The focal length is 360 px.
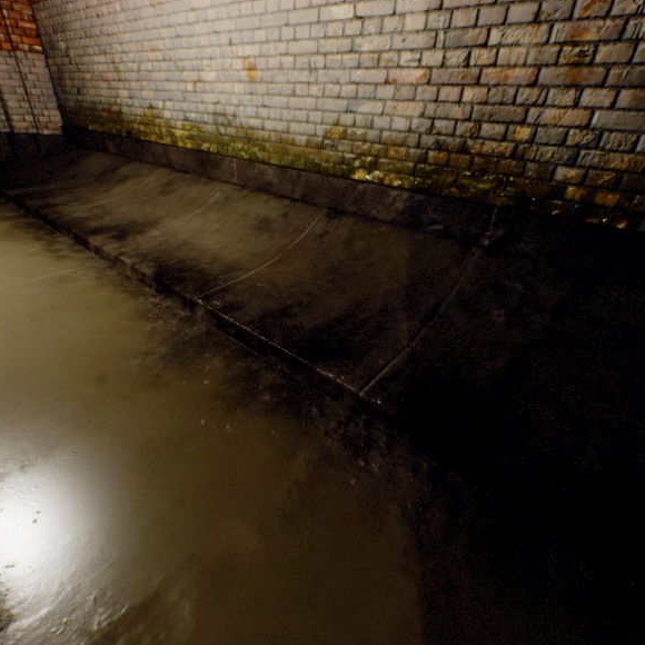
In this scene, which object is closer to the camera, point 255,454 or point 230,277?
point 255,454

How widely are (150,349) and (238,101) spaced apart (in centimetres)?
262

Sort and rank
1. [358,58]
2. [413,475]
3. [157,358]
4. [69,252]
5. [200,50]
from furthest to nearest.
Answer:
[200,50], [69,252], [358,58], [157,358], [413,475]

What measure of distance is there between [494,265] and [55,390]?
2.39 m

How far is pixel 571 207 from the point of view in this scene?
200cm

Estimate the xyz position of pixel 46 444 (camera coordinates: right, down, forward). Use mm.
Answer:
(-1064, 467, 1396)

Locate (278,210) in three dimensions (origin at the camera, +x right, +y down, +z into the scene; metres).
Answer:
(-0.38, -0.97, 3.05)

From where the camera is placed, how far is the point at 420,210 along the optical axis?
2467 mm

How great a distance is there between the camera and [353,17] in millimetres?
2357

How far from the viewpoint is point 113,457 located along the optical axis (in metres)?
1.36

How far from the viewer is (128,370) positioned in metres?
1.78

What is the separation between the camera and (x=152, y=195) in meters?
3.83

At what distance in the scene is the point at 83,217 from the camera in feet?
11.4

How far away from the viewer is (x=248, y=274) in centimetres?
248

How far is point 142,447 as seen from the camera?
140 centimetres

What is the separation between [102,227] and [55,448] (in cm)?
251

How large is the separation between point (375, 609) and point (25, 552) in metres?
1.03

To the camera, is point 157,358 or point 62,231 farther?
point 62,231

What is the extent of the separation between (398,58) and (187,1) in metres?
2.35

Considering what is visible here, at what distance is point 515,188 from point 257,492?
2.18m

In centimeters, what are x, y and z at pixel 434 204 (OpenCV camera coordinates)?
(76, -81, 239)

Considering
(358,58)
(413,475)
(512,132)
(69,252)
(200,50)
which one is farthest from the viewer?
(200,50)
